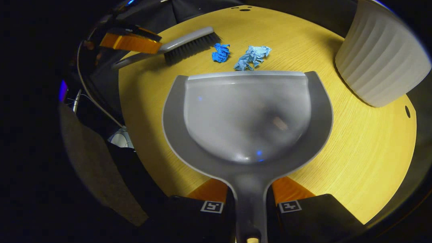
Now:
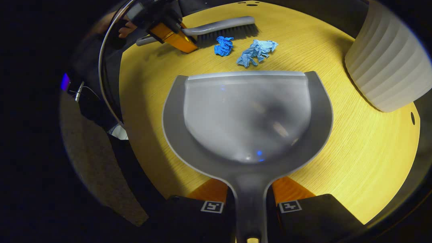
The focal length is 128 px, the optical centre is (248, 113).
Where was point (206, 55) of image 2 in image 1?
[204, 61]
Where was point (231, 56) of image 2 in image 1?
[228, 62]
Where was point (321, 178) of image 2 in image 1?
[320, 171]
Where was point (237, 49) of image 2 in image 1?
[234, 56]
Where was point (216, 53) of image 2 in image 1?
[214, 60]
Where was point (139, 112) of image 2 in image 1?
[142, 117]
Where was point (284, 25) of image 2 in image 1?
[277, 30]
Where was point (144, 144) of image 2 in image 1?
[148, 148]
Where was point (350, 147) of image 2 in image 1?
[345, 141]
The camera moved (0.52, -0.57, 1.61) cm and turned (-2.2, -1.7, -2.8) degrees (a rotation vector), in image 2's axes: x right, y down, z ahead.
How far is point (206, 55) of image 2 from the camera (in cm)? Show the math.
Same point in image 1: (204, 61)
Lens distortion: too large to triangulate
Depth: about 23.3 cm
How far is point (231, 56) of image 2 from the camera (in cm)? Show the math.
Same point in image 1: (228, 62)
Lens distortion: too large to triangulate
Depth: about 22.5 cm
